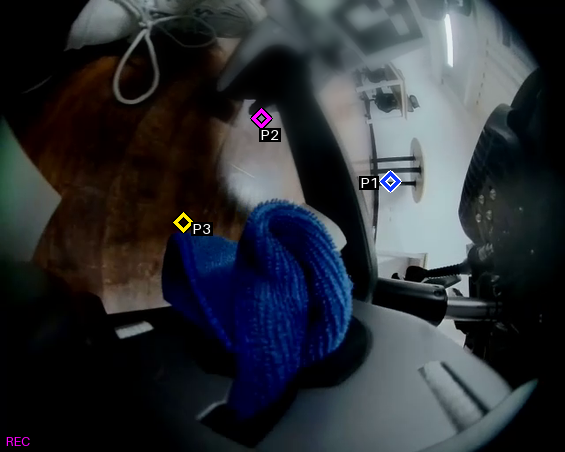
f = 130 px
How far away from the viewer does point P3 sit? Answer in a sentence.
The image puts point P3 at a depth of 0.128 m.
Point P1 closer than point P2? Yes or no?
no
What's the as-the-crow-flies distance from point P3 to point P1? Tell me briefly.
Straight-line distance, point P3 to point P1: 2.632 m.
